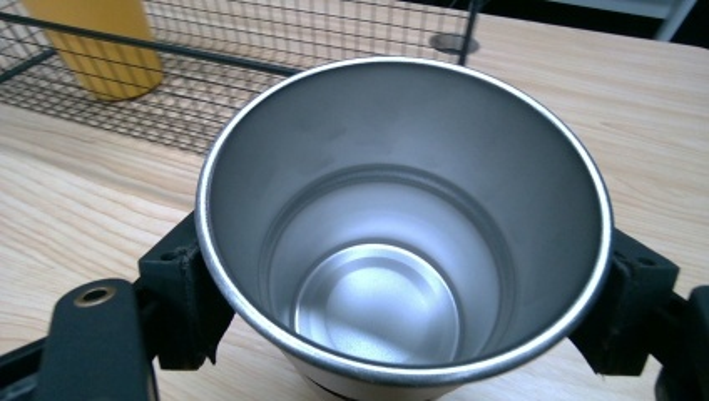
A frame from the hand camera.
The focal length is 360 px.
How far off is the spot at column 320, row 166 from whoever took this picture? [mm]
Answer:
~100 millimeters
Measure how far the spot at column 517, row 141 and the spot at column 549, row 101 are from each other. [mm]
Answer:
~250 millimeters
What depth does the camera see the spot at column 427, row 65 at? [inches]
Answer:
~3.4 inches
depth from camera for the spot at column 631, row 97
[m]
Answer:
~0.299 meters
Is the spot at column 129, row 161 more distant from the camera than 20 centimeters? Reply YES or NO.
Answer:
YES
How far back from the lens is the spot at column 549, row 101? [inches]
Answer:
~11.6 inches
